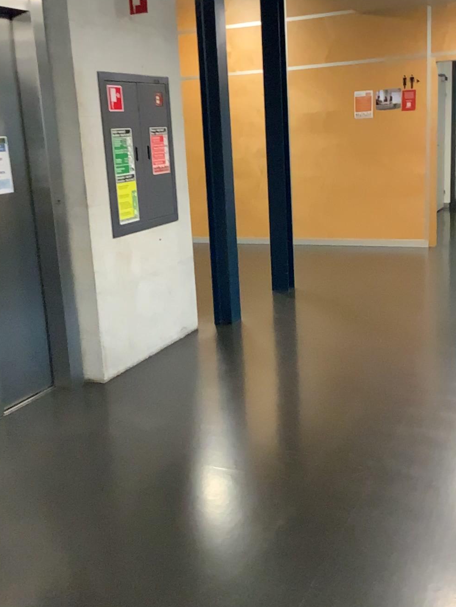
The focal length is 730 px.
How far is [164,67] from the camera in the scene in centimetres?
489

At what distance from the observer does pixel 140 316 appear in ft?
15.7

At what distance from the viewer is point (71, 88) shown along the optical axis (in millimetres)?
4023

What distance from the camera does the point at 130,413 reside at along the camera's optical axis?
12.8 ft

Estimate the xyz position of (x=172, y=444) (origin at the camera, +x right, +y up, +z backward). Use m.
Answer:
(-0.26, -0.66, -3.48)

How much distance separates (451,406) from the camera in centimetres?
371

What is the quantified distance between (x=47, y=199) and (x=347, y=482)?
2307mm

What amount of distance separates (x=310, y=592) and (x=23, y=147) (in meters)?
2.80

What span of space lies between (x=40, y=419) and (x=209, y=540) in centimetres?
152

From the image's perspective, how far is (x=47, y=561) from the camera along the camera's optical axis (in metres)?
2.57

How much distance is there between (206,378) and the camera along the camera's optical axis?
438 centimetres

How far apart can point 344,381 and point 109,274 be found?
5.02 feet

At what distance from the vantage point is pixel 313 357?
179 inches

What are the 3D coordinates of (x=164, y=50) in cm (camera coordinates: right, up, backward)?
(-42, 170, -488)

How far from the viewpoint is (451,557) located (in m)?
2.45

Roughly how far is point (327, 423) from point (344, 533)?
0.99 meters

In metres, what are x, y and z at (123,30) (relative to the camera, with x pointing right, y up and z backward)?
(-0.64, 1.66, -4.41)
